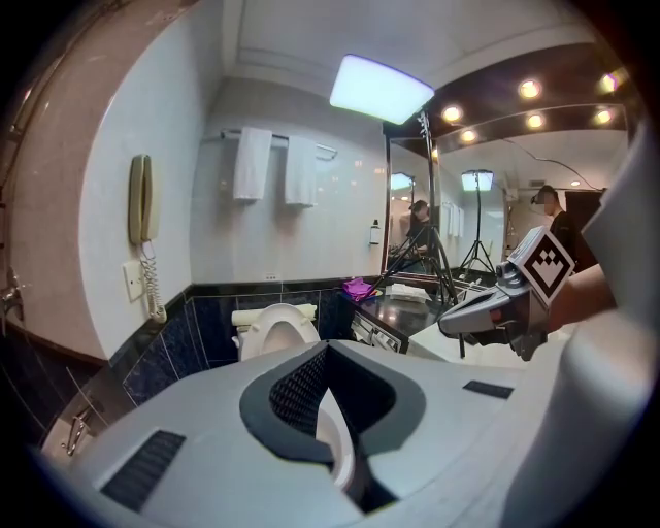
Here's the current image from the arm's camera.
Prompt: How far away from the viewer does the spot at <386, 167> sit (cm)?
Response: It's roughly 99.5 cm from the lens.

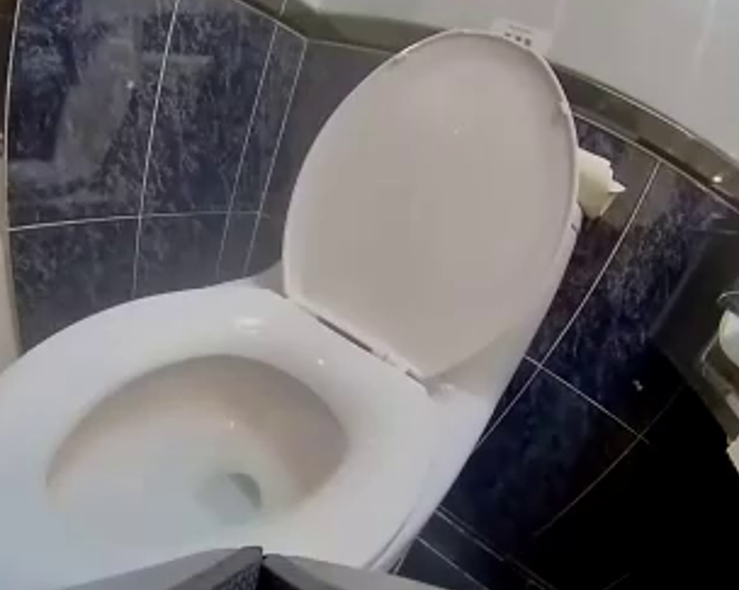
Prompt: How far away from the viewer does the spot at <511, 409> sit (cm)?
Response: It's roughly 70.1 cm from the lens.

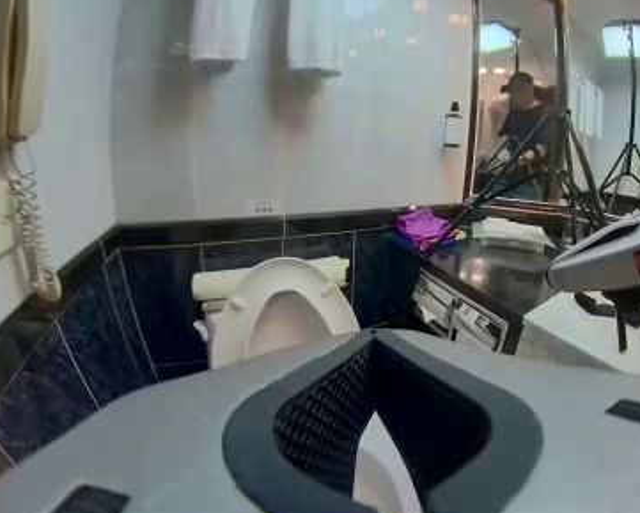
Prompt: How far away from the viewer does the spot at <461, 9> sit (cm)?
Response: It's roughly 63.2 cm from the lens.

